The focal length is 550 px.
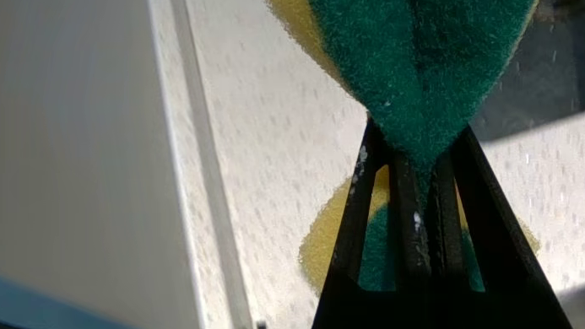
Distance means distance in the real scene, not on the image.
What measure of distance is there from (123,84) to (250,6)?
0.579 ft

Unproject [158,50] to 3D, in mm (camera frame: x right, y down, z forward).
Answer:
(-82, -72, 357)

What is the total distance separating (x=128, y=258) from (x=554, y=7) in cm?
62.0

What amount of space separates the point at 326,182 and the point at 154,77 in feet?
0.390

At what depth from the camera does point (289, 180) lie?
1.154 feet

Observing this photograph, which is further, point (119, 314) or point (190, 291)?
point (190, 291)

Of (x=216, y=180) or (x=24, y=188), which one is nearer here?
(x=24, y=188)

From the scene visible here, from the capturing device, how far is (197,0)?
0.436m

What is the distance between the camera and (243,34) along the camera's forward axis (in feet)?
1.356

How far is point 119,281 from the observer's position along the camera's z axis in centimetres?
20.4

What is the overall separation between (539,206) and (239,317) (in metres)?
0.181

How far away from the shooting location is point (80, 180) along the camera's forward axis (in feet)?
0.657

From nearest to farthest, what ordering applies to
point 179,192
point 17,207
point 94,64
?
point 17,207 < point 94,64 < point 179,192

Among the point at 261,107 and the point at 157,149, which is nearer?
the point at 157,149

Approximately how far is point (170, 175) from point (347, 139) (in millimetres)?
115

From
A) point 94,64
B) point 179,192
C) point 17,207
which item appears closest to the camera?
point 17,207

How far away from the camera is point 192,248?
295 mm

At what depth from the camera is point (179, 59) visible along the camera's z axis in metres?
0.357

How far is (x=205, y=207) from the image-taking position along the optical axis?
12.13 inches

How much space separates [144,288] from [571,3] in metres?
0.632

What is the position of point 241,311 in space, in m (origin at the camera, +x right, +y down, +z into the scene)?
(-0.026, 0.078, 0.303)

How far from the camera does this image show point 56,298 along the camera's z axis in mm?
162

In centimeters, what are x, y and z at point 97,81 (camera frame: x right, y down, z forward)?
(-8.1, -3.5, 24.6)
